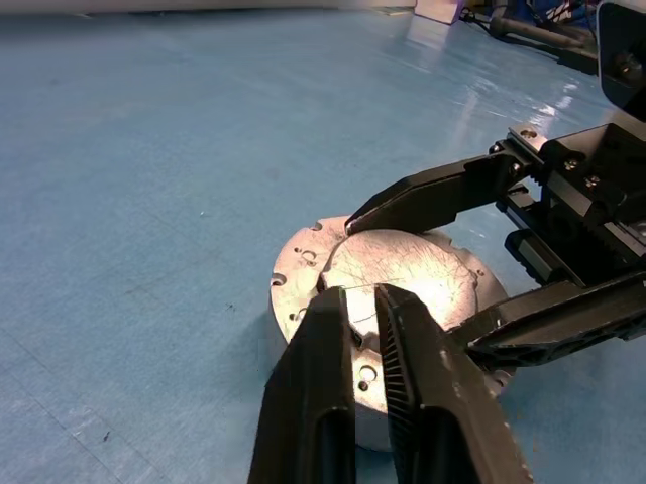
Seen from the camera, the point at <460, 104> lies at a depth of 0.418 m.
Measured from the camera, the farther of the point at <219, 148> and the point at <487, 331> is the point at <219, 148>.
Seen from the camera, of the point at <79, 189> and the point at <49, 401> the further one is the point at <79, 189>.
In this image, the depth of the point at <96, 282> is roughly 0.155 m.
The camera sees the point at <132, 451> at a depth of 0.115 m.
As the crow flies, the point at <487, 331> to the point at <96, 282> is 0.143 m.
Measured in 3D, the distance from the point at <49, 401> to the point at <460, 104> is 0.426 m.
